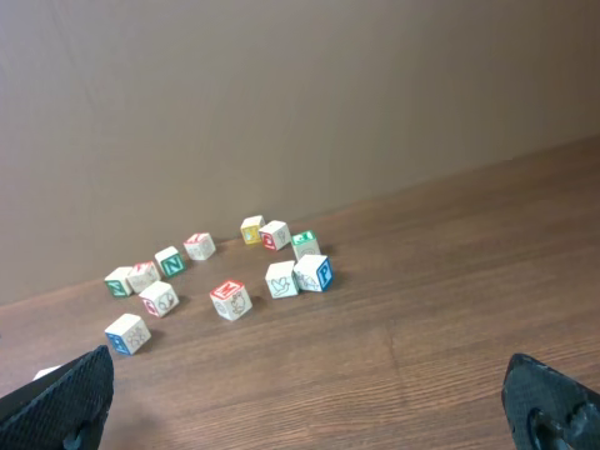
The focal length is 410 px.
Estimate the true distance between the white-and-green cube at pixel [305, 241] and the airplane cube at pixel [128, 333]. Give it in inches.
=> 8.8 in
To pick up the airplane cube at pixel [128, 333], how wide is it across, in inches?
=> 1.7 in
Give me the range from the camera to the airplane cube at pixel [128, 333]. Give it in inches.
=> 17.1 in
